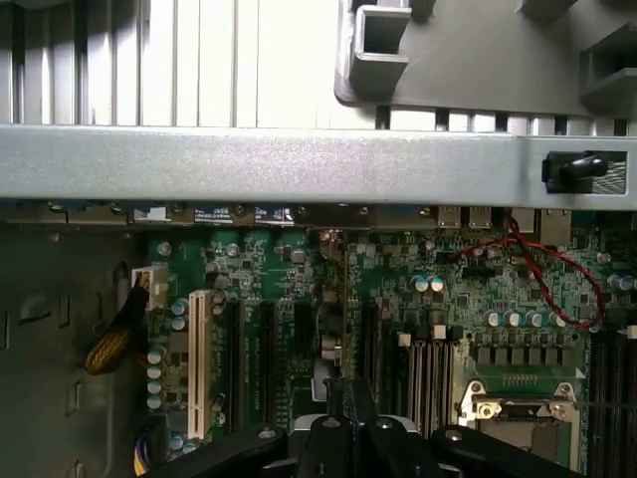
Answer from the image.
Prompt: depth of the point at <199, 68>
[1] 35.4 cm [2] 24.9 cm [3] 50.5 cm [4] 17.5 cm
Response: 2

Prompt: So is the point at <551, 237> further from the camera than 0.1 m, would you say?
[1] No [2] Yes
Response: 2

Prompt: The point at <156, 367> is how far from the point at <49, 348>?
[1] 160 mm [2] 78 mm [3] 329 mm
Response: 2

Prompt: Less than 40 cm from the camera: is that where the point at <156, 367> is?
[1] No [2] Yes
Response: 2

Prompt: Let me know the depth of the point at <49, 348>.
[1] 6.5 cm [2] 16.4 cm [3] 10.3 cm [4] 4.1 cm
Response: 2

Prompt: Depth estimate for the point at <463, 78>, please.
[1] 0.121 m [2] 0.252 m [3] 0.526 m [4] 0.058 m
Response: 2

